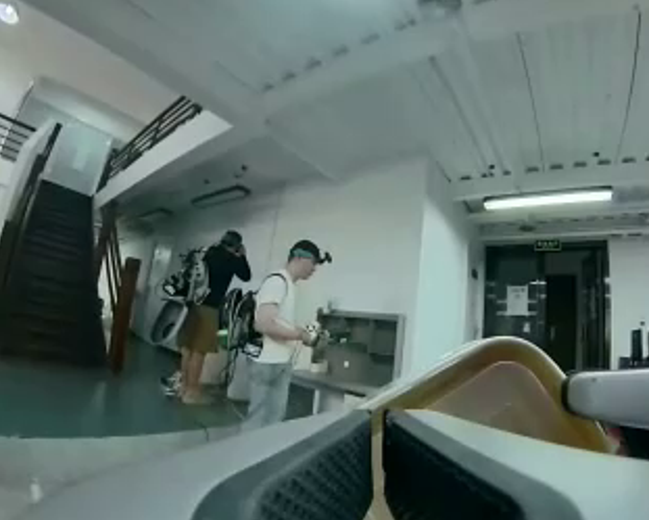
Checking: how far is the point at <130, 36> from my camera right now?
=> 67.9 in from the camera.
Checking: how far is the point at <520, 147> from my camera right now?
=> 100.4 in from the camera.
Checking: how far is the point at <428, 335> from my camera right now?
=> 110.5 in from the camera.
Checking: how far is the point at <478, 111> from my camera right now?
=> 88.2 in from the camera.
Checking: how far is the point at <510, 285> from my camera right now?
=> 178.2 in from the camera.
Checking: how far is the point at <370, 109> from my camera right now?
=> 99.2 in from the camera.
